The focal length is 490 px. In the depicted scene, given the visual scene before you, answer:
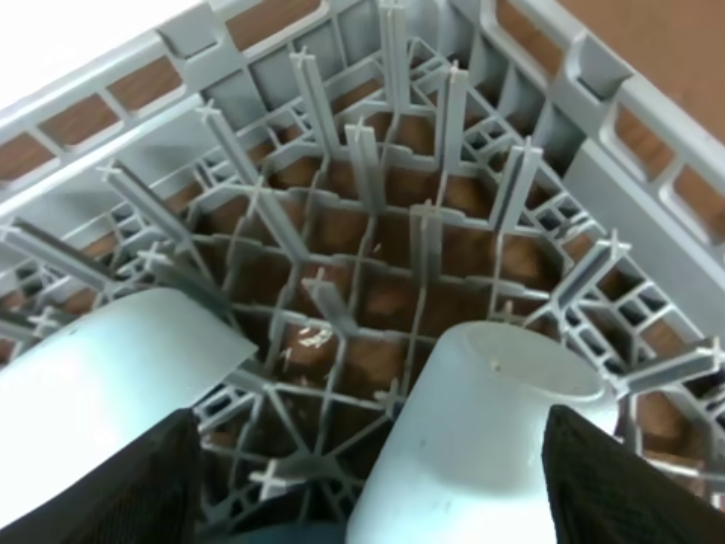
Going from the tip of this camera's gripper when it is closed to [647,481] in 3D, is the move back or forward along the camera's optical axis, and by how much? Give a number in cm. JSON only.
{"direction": "back", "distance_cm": 2.5}

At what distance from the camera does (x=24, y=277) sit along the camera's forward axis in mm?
306

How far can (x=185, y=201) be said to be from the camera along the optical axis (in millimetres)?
315

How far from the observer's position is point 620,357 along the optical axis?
0.779 ft

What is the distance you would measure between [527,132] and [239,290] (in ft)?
0.64

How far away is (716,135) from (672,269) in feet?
0.42

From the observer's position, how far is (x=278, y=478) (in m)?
0.24

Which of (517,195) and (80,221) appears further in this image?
(80,221)

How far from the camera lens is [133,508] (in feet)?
0.25

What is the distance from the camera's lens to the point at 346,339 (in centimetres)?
26.3

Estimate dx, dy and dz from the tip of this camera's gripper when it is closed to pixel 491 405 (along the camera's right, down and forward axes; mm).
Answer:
(37, 6, 53)

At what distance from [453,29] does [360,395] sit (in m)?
0.23

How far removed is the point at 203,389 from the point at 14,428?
5.7cm

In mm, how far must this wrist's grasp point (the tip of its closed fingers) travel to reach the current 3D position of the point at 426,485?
61

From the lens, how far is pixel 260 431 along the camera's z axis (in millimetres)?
255

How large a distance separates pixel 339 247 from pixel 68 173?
155 millimetres

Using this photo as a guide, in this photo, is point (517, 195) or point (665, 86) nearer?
point (517, 195)

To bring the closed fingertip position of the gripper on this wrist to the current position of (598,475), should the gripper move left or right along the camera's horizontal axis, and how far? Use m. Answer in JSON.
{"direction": "right", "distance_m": 0.037}

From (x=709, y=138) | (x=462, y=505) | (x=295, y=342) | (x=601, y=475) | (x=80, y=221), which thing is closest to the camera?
(x=601, y=475)

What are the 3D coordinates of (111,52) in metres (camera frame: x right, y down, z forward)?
(-0.124, -0.108, 0.243)

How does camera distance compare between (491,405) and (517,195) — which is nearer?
(491,405)

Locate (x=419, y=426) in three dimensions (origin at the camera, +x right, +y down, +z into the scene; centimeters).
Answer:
(1.8, 5.0, 15.9)

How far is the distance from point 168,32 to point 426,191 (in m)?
0.16

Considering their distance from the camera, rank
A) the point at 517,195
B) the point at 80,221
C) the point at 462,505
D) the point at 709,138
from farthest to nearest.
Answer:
the point at 80,221 > the point at 517,195 > the point at 709,138 > the point at 462,505

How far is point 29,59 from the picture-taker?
0.33m

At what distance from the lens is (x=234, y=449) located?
0.25 metres

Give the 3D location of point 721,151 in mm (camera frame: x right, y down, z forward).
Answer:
(140, -47, 185)
